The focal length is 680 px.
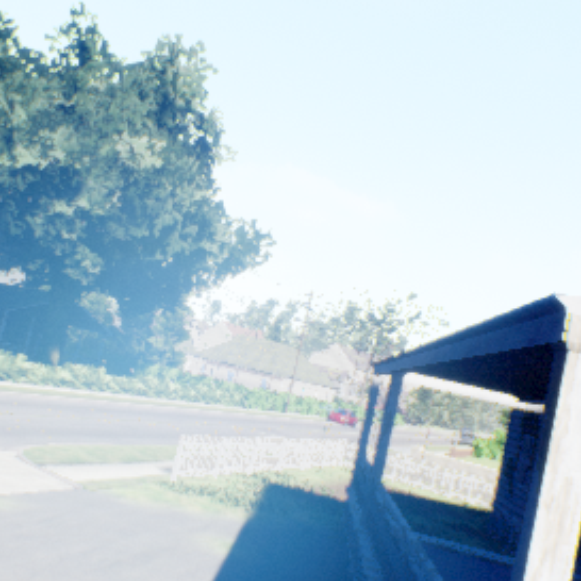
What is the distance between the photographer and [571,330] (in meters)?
4.20

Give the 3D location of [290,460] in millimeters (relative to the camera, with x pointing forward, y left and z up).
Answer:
(26559, 151, -6676)

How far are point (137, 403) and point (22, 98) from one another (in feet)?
65.7

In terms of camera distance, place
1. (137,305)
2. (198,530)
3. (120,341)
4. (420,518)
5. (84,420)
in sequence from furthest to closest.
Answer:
1. (120,341)
2. (137,305)
3. (84,420)
4. (420,518)
5. (198,530)

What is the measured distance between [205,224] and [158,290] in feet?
26.2

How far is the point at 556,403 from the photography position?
4.19 metres

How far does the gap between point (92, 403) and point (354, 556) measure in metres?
23.0

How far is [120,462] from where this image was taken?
1882cm

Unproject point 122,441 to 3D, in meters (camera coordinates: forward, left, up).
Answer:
(23.51, 6.07, -5.39)

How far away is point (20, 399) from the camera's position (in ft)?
92.6

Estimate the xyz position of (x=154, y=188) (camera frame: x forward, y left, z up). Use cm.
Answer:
(3760, 781, 567)

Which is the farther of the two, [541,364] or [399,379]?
[399,379]

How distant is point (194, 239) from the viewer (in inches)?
1617

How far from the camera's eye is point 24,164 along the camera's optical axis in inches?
1325

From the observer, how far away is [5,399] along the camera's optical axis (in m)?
27.0

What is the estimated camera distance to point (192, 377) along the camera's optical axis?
6280 centimetres

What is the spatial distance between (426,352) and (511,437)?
14.9 m

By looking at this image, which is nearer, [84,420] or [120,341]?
[84,420]

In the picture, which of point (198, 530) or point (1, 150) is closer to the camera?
point (198, 530)

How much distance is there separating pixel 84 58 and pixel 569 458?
46338 mm

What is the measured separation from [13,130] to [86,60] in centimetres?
1692

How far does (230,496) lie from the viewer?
18259 mm

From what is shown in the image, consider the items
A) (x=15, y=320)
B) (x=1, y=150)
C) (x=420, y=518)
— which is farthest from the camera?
(x=15, y=320)
